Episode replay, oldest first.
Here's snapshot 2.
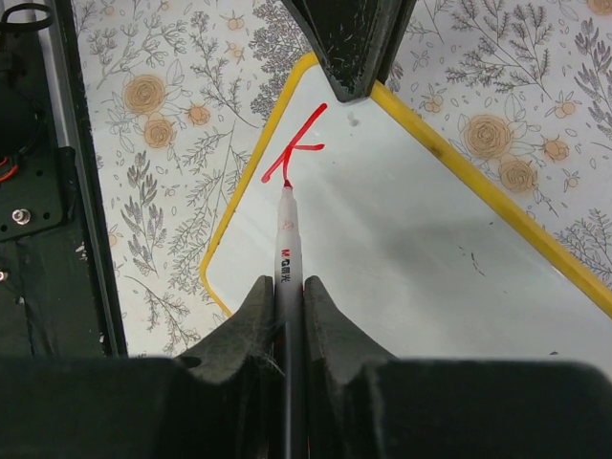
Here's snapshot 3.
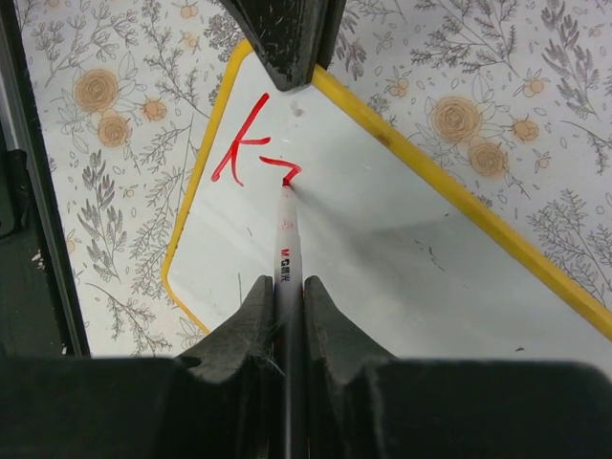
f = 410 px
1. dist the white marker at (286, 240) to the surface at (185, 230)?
116 mm
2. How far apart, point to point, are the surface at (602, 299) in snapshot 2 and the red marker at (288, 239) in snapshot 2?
118 mm
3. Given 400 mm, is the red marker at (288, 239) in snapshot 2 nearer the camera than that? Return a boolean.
true
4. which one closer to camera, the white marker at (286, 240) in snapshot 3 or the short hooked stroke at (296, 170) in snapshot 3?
the white marker
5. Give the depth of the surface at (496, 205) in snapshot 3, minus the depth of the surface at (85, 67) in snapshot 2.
-53 mm
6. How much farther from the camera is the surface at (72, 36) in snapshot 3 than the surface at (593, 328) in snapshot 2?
196 mm
